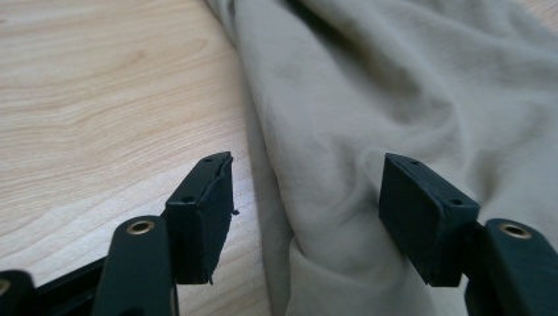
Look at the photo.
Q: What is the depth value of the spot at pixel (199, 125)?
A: About 0.163 meters
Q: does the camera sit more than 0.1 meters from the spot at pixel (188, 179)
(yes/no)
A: No
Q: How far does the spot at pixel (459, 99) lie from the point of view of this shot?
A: About 0.184 meters
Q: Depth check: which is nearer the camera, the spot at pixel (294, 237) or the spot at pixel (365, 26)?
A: The spot at pixel (294, 237)
